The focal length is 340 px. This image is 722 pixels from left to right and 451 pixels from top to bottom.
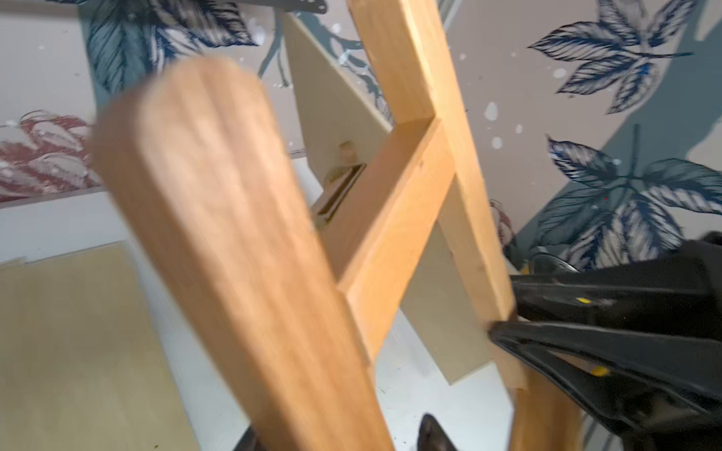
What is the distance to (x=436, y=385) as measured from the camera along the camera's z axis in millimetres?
536

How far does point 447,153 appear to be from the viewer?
0.339ft

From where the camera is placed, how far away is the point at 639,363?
13.6 centimetres

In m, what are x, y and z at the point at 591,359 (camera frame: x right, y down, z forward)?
(0.095, 0.052, 0.146)

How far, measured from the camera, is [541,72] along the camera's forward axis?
64.7cm

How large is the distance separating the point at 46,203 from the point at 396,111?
605 millimetres

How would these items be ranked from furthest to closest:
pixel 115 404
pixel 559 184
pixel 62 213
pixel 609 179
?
pixel 559 184
pixel 609 179
pixel 62 213
pixel 115 404

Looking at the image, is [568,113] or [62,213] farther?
[568,113]

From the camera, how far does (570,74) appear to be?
611mm

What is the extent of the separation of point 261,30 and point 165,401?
1.784 ft

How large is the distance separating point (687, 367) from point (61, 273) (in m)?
0.595

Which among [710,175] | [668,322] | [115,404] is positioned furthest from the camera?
[710,175]

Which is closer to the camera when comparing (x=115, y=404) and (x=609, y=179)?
(x=115, y=404)

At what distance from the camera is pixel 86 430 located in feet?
1.092

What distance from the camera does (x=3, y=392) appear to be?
32.5 cm

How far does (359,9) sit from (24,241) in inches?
22.51

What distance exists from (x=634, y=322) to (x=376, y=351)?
167 millimetres

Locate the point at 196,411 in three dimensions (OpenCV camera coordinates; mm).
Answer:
(-198, 210, 386)

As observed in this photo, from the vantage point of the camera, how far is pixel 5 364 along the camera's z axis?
0.340 m

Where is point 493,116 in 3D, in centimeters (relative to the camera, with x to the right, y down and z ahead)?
(27.1, -21.1, 73.4)

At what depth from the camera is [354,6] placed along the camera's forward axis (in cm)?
9.5

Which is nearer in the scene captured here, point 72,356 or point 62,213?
point 72,356

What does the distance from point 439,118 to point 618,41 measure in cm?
62.9
